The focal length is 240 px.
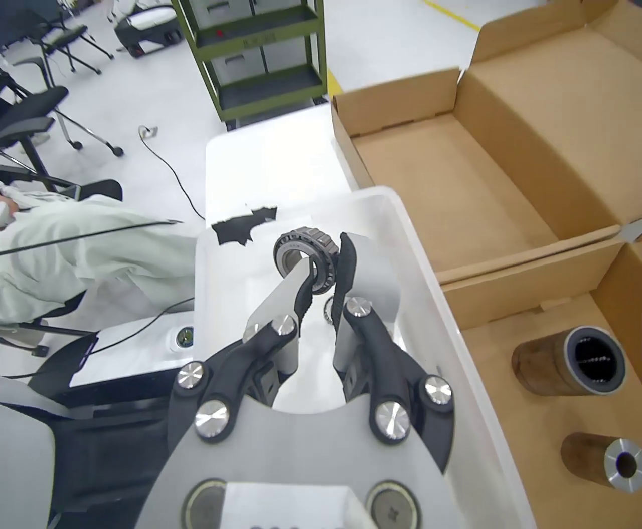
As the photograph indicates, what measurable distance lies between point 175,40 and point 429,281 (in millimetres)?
3467

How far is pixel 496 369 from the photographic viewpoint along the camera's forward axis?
0.720ft

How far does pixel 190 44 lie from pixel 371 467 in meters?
1.592

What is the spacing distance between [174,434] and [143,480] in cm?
64.1

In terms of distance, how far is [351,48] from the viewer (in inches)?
74.02

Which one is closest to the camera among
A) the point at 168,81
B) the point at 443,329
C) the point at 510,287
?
the point at 443,329

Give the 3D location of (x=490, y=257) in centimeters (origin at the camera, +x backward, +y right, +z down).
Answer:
(-26.9, 20.7, 0.3)

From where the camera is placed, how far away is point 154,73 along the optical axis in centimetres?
211.5

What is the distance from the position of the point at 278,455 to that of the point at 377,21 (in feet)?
10.259

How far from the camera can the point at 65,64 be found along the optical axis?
105.63 inches

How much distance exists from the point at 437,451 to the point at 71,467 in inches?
27.15

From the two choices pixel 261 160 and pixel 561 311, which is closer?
pixel 561 311

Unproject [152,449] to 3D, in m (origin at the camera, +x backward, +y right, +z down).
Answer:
(-0.480, -0.336, 0.411)

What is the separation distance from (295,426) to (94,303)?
1310 mm

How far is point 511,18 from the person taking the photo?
0.297 m

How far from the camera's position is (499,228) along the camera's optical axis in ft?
0.930

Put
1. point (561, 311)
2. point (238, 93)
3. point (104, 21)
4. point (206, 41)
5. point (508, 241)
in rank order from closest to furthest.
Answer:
1. point (561, 311)
2. point (508, 241)
3. point (206, 41)
4. point (238, 93)
5. point (104, 21)

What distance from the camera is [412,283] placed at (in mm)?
205

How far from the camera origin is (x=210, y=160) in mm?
439

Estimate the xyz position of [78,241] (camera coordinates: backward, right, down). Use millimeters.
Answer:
(-429, -432, -25)

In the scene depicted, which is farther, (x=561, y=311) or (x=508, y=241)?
(x=508, y=241)

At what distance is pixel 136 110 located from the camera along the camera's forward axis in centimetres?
180.6

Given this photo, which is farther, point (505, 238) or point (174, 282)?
point (174, 282)
